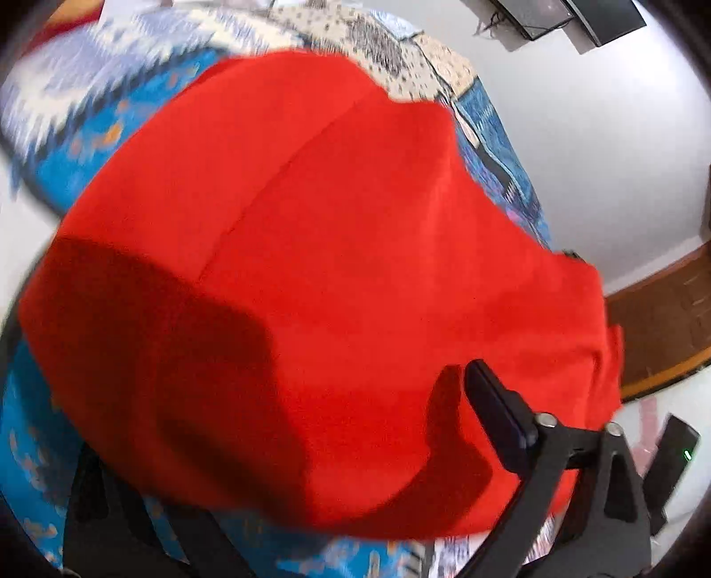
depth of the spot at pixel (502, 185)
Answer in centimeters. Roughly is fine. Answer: 41 cm
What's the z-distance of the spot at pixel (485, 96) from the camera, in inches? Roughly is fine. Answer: 16 in
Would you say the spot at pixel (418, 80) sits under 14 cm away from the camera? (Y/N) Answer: N
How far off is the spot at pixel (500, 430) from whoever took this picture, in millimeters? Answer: 74 mm
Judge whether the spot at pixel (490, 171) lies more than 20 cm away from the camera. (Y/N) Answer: Y
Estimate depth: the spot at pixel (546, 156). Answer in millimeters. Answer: 988 mm
